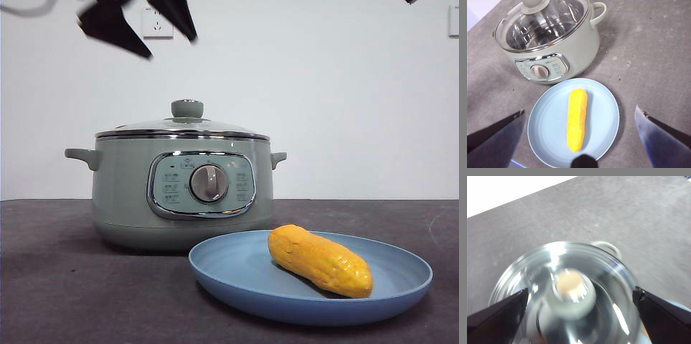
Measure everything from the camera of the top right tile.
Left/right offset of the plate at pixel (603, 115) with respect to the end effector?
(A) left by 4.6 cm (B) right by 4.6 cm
B
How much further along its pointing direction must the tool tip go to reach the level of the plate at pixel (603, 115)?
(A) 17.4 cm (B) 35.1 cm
A
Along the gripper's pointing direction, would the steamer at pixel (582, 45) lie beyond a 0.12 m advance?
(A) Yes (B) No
A
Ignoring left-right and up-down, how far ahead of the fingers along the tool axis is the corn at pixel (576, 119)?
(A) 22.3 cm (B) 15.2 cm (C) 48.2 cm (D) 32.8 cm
B
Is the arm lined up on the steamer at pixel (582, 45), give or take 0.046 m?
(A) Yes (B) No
A
